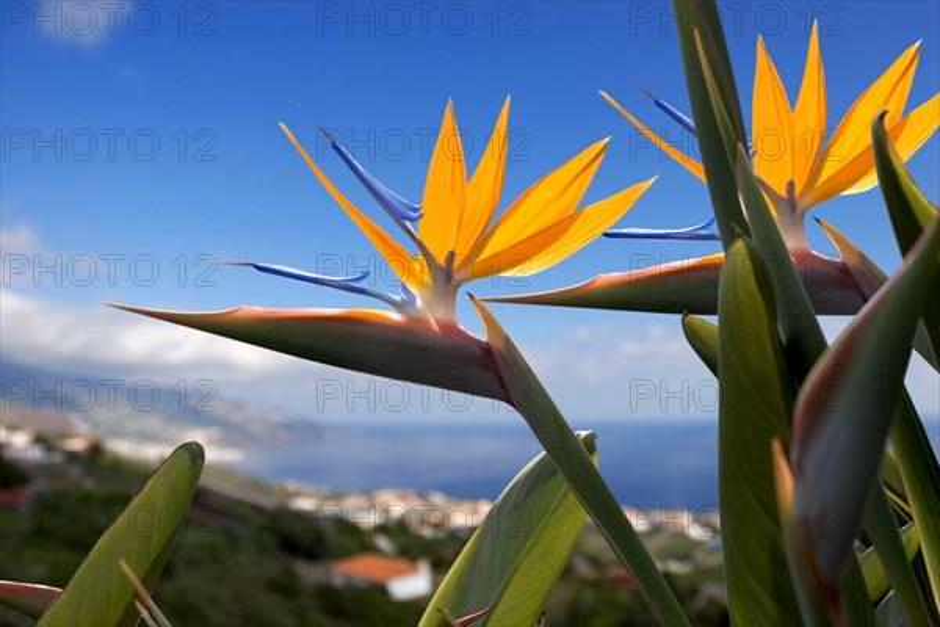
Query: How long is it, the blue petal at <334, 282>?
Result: 8 centimetres
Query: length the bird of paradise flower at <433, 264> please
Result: 22 centimetres
